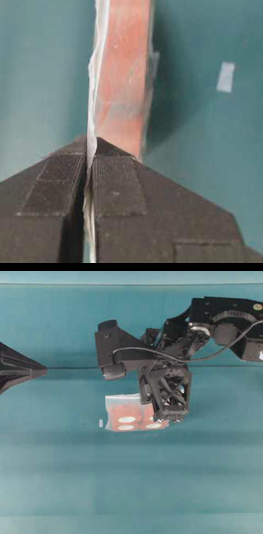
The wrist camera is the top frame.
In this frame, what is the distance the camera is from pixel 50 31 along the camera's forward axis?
28.0cm

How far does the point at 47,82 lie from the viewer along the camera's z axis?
0.943 ft

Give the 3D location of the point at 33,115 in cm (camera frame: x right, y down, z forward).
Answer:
(-5.5, -0.9, 29.3)

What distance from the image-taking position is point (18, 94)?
0.953 feet

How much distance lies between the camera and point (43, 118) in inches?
11.54

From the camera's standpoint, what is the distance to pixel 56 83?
0.287 meters

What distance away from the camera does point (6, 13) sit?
28.0cm

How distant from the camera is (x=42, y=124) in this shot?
294 millimetres

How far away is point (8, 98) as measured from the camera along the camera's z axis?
0.957 feet

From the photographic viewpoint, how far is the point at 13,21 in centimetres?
28.0
